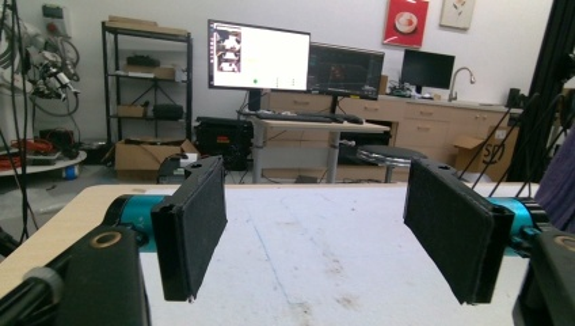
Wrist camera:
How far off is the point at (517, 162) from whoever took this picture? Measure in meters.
about 1.29 m

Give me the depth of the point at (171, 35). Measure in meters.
about 2.69 m

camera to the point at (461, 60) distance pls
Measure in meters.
about 3.48 m

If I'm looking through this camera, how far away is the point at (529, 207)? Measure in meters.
about 0.08 m

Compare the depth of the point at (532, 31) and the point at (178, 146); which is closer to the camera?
the point at (178, 146)

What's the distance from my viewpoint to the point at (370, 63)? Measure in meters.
about 2.01 m

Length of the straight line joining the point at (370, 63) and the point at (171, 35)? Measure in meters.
about 1.84 m

